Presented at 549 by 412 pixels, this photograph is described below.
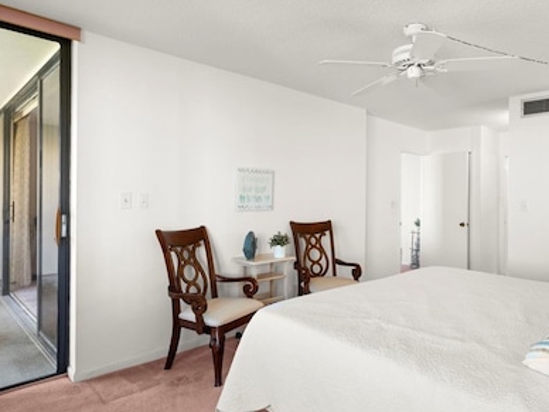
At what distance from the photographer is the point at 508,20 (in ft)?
7.50

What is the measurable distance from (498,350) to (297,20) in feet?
7.23

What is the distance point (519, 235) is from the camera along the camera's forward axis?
13.1 feet

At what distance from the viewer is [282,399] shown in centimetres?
176

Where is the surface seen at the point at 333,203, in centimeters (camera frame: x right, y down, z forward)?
(70, -3, 448)

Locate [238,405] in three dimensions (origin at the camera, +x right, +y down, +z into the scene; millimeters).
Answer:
(-159, 966, 1942)

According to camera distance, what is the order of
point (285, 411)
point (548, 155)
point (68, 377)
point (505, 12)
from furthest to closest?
point (548, 155)
point (68, 377)
point (505, 12)
point (285, 411)

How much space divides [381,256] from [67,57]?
397 cm

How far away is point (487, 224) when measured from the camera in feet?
17.7

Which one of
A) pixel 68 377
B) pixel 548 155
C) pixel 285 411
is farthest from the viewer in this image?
pixel 548 155

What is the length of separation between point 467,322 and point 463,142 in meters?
4.52

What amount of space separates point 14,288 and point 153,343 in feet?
3.62

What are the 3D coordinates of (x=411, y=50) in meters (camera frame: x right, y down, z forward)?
(0.83, -0.93, 2.25)

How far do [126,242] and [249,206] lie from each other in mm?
1113

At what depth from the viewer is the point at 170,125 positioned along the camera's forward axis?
3344 mm

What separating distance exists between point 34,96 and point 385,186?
390cm

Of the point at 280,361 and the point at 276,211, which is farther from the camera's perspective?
the point at 276,211

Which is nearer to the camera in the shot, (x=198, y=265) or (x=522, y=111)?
(x=198, y=265)

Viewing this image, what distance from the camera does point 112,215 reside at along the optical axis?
309cm

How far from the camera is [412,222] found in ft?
22.4

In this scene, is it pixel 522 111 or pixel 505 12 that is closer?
pixel 505 12

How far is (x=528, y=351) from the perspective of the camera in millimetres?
1295

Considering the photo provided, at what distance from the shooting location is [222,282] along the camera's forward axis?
11.4 ft
